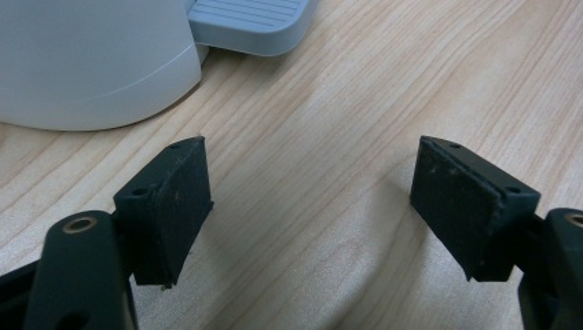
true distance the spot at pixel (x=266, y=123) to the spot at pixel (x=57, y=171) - 7.7 cm
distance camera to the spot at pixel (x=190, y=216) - 8.1 cm
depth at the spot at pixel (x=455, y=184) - 6.9 cm
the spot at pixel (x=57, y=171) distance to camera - 10.6 cm
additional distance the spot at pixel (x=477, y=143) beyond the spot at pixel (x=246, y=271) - 2.1 cm
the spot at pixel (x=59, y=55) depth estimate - 8.0 cm
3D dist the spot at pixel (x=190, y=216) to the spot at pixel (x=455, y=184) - 6.8 cm
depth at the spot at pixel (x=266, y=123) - 11.6 cm
